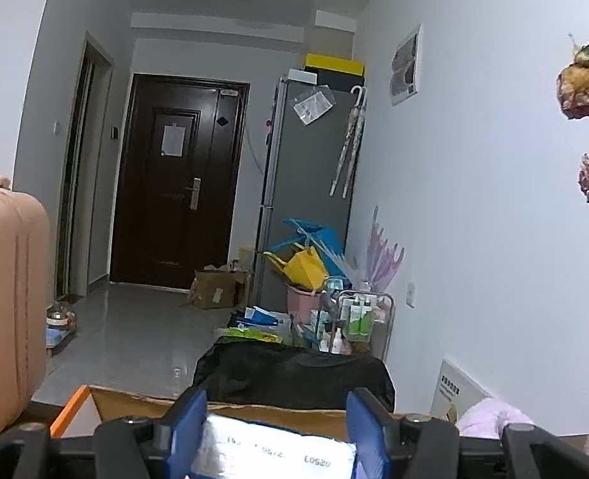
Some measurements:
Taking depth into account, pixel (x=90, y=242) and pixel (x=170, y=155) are 1.23 metres apart.
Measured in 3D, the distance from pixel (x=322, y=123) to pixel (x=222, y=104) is 1.89 metres.
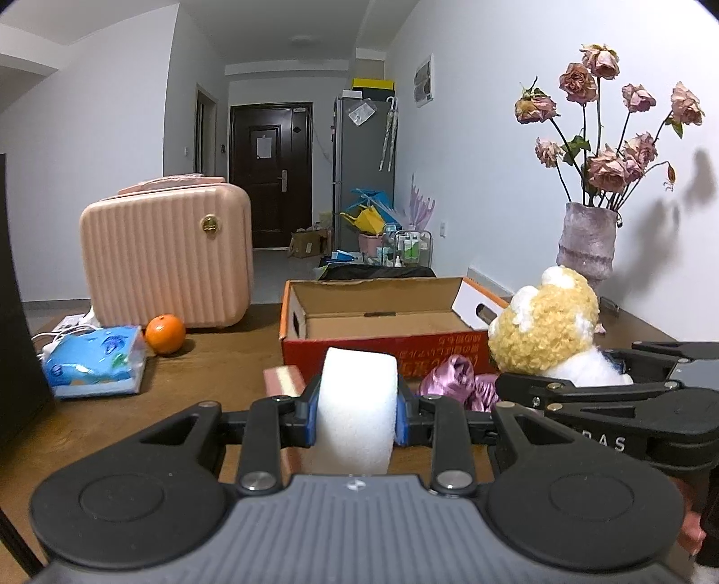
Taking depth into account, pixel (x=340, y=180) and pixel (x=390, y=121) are 0.74 metres apart.
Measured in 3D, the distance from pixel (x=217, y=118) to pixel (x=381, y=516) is 4.53 metres.
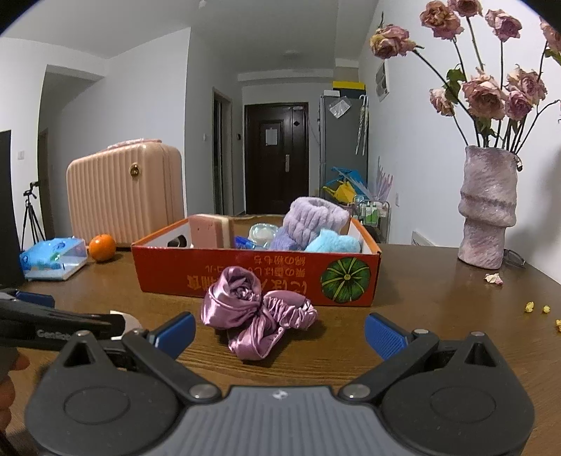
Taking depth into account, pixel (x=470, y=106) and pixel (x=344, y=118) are 2.73 metres apart.
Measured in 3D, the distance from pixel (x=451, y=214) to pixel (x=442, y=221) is 0.09 metres.
